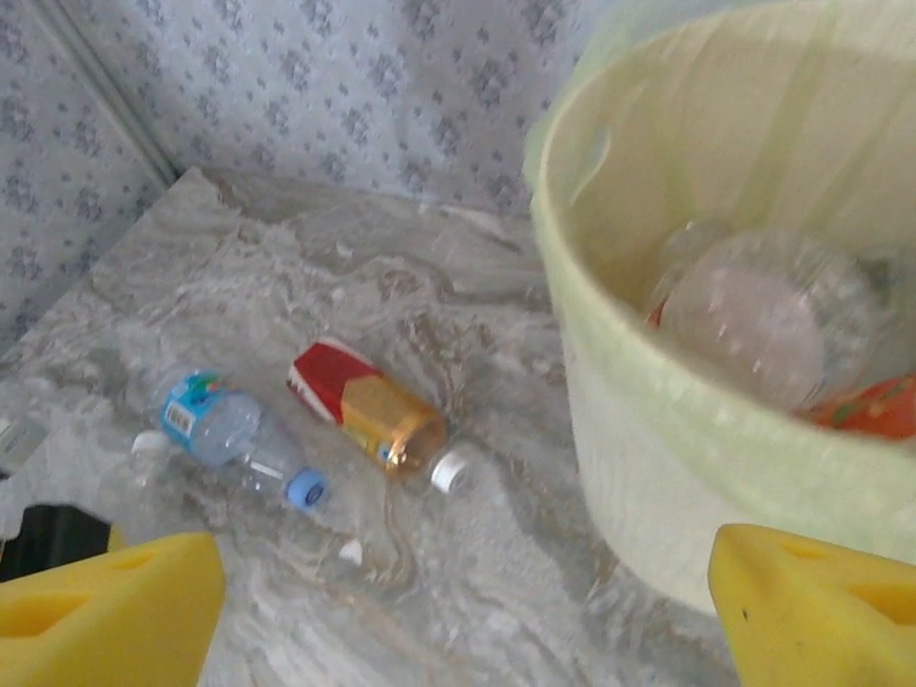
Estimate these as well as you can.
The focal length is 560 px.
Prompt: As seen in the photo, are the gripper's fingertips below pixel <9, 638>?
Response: No.

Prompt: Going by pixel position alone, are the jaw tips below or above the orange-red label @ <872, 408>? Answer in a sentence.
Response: In the photo, the jaw tips are below the orange-red label @ <872, 408>.

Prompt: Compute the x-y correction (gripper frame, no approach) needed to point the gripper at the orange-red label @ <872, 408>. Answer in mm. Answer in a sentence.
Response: You'd move 150 millimeters right and 36 millimeters down.

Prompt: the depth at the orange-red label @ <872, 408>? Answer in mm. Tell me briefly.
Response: Looks like 202 millimeters.

